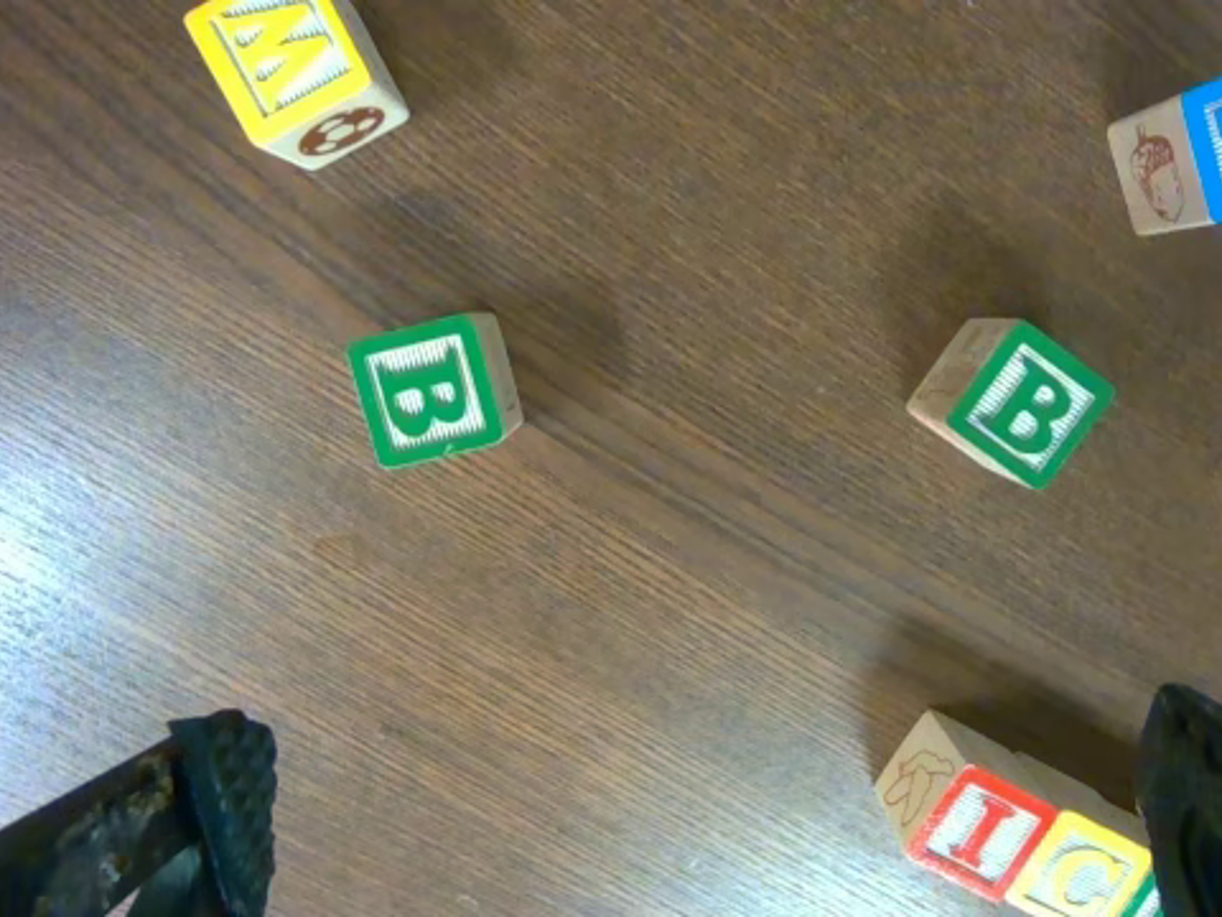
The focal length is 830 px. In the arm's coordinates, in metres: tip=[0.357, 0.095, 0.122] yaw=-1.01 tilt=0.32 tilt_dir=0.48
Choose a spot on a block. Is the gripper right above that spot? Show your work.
Block: at (1220, 151)
Going straight down, the gripper lands at: (663, 518)
Offset right in the picture ≈ 0.125 m
Offset up in the picture ≈ 0.092 m
Picture right, in the arm's axes = (cos(yaw), sin(yaw)) = (cos(-1.01), sin(-1.01)) = (0.532, -0.847)
Picture up, in the arm's axes = (-sin(yaw), cos(yaw)) = (0.847, 0.532)
Move = offset right × picture right + offset up × picture up = 0.125 × (0.532, -0.847) + 0.092 × (0.847, 0.532) = (0.144, -0.057) m
Goal = tip + move = (0.357, 0.095) + (0.144, -0.057) = (0.501, 0.038) m
Distance to move = √(0.144² + (-0.057)²) = 0.155 m
Lined up (within 0.02 m)? 0.155 ≥ 0.02, so no
